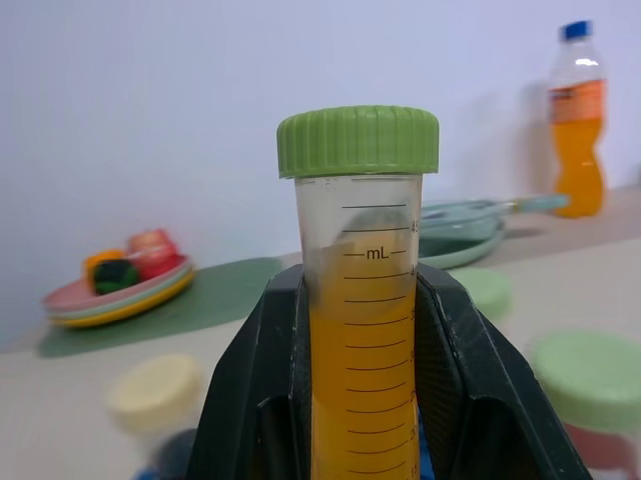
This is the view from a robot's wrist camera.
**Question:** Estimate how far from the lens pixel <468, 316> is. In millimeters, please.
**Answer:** 71 millimeters, roughly.

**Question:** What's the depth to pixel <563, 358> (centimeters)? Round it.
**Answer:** Somewhere near 12 centimeters.

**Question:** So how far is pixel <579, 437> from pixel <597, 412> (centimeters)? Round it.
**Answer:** Roughly 1 centimeter.

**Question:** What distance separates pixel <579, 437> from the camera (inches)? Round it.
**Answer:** 4 inches.

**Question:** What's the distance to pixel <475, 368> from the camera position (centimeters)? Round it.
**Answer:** Approximately 6 centimeters.

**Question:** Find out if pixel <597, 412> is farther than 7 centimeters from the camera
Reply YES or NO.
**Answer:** YES

